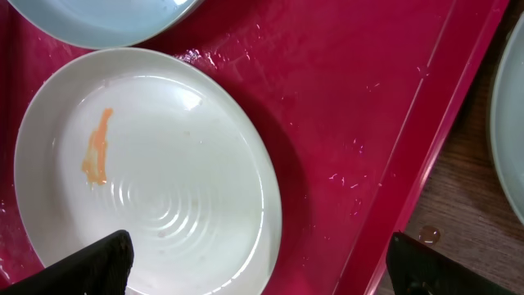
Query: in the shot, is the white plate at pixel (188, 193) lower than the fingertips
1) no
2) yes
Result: 1) no
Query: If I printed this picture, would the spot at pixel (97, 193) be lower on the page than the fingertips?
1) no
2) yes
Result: 1) no
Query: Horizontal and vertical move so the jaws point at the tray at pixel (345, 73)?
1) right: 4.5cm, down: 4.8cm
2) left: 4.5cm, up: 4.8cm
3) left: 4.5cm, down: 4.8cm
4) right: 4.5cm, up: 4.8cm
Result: 4) right: 4.5cm, up: 4.8cm
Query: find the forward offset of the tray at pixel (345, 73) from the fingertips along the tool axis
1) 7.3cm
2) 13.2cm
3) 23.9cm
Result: 1) 7.3cm
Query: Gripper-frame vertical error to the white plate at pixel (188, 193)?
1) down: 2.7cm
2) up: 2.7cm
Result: 1) down: 2.7cm
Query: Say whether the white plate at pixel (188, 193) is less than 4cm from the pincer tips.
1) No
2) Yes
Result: 1) No
